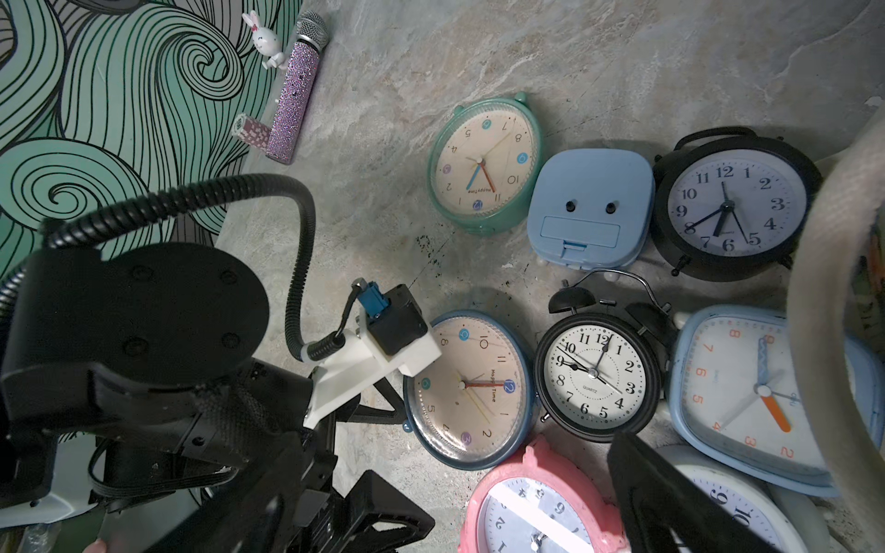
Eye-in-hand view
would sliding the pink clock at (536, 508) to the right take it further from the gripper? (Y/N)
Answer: Y
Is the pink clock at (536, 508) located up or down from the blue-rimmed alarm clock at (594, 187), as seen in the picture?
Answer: down
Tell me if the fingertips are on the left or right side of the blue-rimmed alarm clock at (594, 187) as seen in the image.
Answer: left
